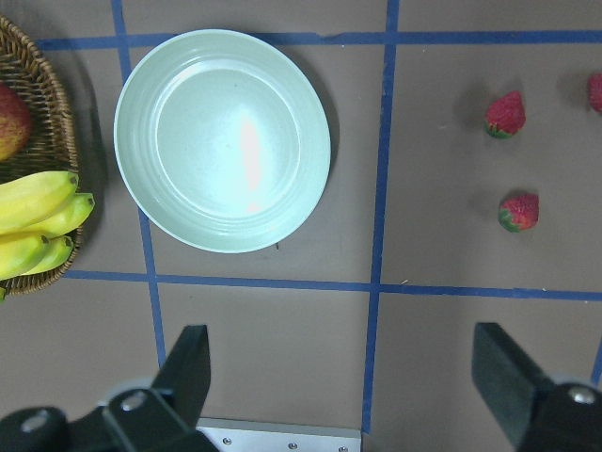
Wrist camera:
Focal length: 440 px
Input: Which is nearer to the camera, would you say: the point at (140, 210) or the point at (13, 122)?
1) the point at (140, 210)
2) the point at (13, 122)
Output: 2
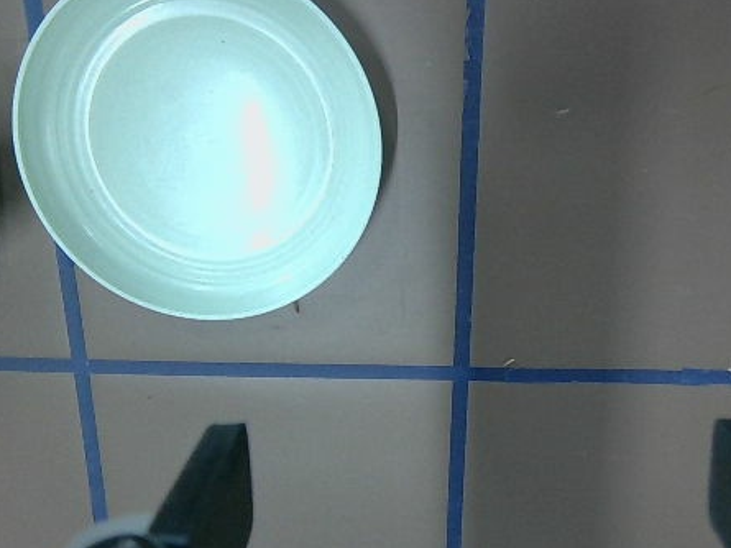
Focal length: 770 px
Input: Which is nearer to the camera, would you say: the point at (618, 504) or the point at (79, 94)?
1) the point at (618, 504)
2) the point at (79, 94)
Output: 2
